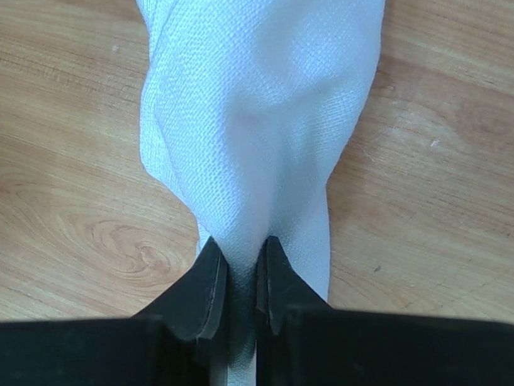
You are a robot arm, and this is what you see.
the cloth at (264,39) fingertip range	2.9 in
